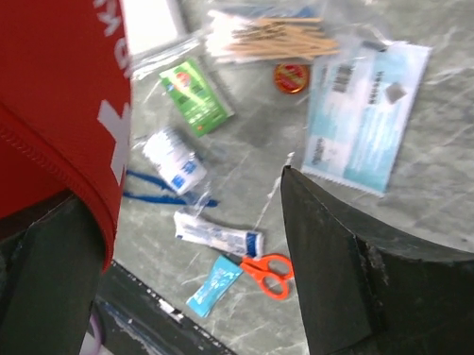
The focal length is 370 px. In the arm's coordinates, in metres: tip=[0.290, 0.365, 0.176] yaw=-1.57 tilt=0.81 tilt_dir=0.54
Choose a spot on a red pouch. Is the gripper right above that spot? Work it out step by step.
Red pouch: at (16, 76)
Where the gripper would land: (302, 116)
Offset right in the image ≈ -0.012 m
Offset up in the image ≈ 0.043 m
Image right, in the arm's axes = (cos(yaw), sin(yaw)) = (cos(-1.57), sin(-1.57)) = (0.001, -1.000)
Image up, in the arm's axes = (-sin(yaw), cos(yaw)) = (1.000, 0.001)
Move = offset right × image right + offset up × image up = -0.012 × (0.001, -1.000) + 0.043 × (1.000, 0.001) = (0.043, 0.012) m
Goal = tip + move = (0.290, 0.365) + (0.043, 0.012) = (0.333, 0.377) m
Distance to move = √(0.043² + 0.012²) = 0.045 m
Lined up (within 0.02 m)? 0.045 ≥ 0.02, so no
